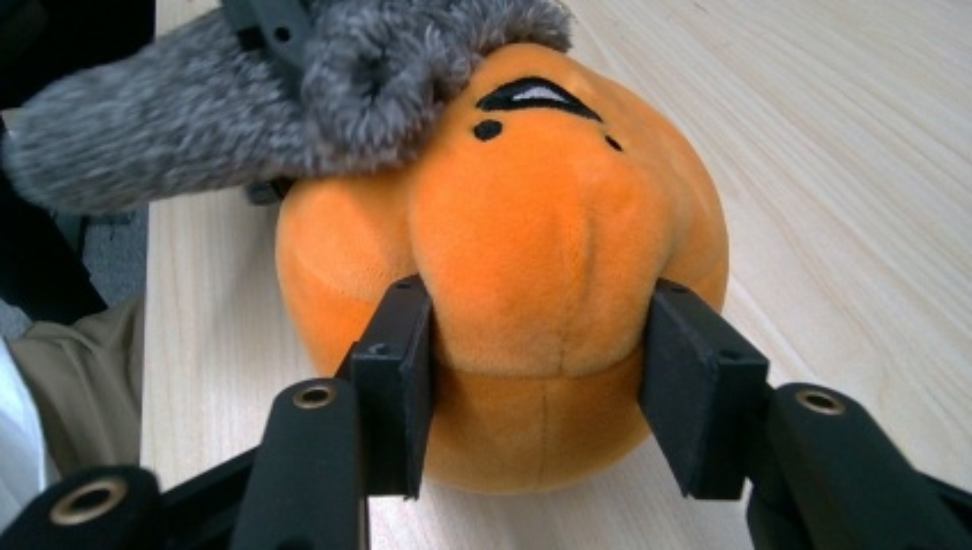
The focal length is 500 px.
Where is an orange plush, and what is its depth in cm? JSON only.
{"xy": [551, 207], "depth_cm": 7.7}
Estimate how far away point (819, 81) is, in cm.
27.3
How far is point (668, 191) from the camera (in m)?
0.09
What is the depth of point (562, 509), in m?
0.15
